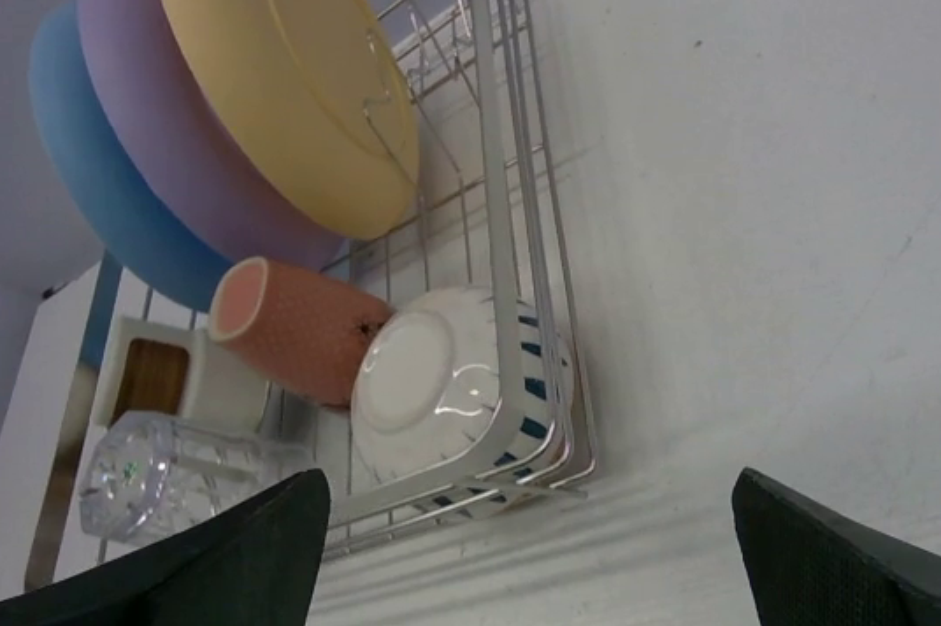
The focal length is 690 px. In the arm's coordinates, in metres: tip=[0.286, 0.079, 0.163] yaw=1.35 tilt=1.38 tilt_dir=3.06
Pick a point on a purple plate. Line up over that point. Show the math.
Purple plate: pixel (195, 169)
Where the gripper would land: (758, 582)
Gap right in the picture ≈ -0.196 m
Gap up in the picture ≈ 0.195 m
Picture right, in the arm's axes = (cos(yaw), sin(yaw)) = (cos(1.35), sin(1.35)) = (0.219, 0.976)
Picture up, in the arm's axes = (-sin(yaw), cos(yaw)) = (-0.976, 0.219)
Move = gap right · picture right + gap up · picture up = -0.196 · (0.219, 0.976) + 0.195 · (-0.976, 0.219) = (-0.233, -0.149) m
Target = tip + move = (0.286, 0.079) + (-0.233, -0.149) = (0.053, -0.070) m
Length of the move = √((-0.233)² + (-0.149)²) = 0.277 m
Already lined up (within 0.02 m)? 0.277 ≥ 0.02, so no
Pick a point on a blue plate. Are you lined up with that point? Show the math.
Blue plate: pixel (137, 228)
Where the gripper would land: (758, 582)
Gap right in the picture ≈ -0.246 m
Gap up in the picture ≈ 0.182 m
Picture right, in the arm's axes = (cos(yaw), sin(yaw)) = (cos(1.35), sin(1.35)) = (0.219, 0.976)
Picture up, in the arm's axes = (-sin(yaw), cos(yaw)) = (-0.976, 0.219)
Move = gap right · picture right + gap up · picture up = -0.246 · (0.219, 0.976) + 0.182 · (-0.976, 0.219) = (-0.232, -0.200) m
Target = tip + move = (0.286, 0.079) + (-0.232, -0.200) = (0.054, -0.121) m
Length of the move = √((-0.232)² + (-0.200)²) = 0.306 m
Lined up (within 0.02 m)? 0.306 ≥ 0.02, so no
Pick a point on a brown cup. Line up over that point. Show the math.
Brown cup: pixel (301, 327)
Where the gripper would land: (758, 582)
Gap right in the picture ≈ -0.164 m
Gap up in the picture ≈ 0.119 m
Picture right, in the arm's axes = (cos(yaw), sin(yaw)) = (cos(1.35), sin(1.35)) = (0.219, 0.976)
Picture up, in the arm's axes = (-sin(yaw), cos(yaw)) = (-0.976, 0.219)
Move = gap right · picture right + gap up · picture up = -0.164 · (0.219, 0.976) + 0.119 · (-0.976, 0.219) = (-0.152, -0.134) m
Target = tip + move = (0.286, 0.079) + (-0.152, -0.134) = (0.134, -0.055) m
Length of the move = √((-0.152)² + (-0.134)²) = 0.203 m
Already lined up (within 0.02 m)? 0.203 ≥ 0.02, so no
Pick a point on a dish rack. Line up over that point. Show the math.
Dish rack: pixel (453, 67)
Where the gripper would land: (758, 582)
Gap right in the picture ≈ -0.157 m
Gap up in the picture ≈ 0.375 m
Picture right, in the arm's axes = (cos(yaw), sin(yaw)) = (cos(1.35), sin(1.35)) = (0.219, 0.976)
Picture up, in the arm's axes = (-sin(yaw), cos(yaw)) = (-0.976, 0.219)
Move = gap right · picture right + gap up · picture up = -0.157 · (0.219, 0.976) + 0.375 · (-0.976, 0.219) = (-0.400, -0.071) m
Target = tip + move = (0.286, 0.079) + (-0.400, -0.071) = (-0.114, 0.008) m
Length of the move = √((-0.400)² + (-0.071)²) = 0.406 m
Already lined up (within 0.02 m)? 0.406 ≥ 0.02, so no
